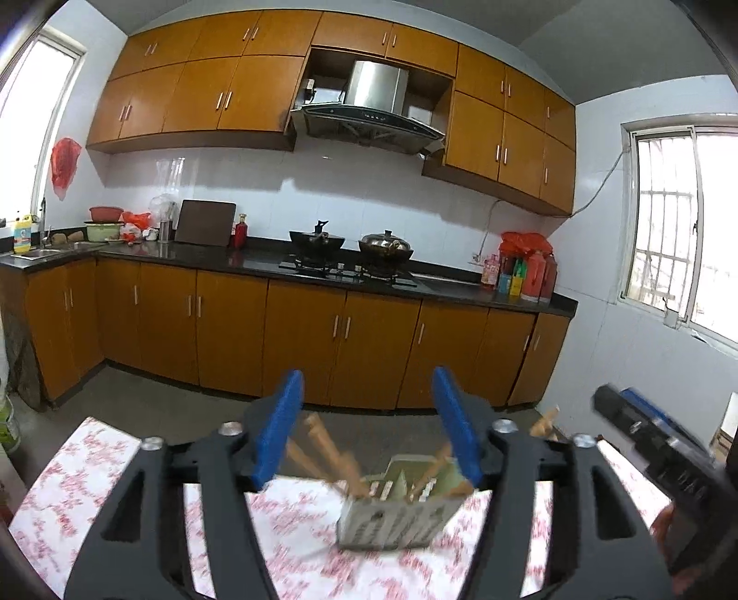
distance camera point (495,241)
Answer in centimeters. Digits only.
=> 198.7
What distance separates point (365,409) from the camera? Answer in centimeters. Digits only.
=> 158.5
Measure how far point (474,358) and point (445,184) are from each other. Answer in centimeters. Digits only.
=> 119.1
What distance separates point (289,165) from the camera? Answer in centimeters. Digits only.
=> 166.3
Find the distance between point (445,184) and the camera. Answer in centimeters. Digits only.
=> 184.0
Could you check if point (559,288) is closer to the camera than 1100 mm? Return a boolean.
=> False
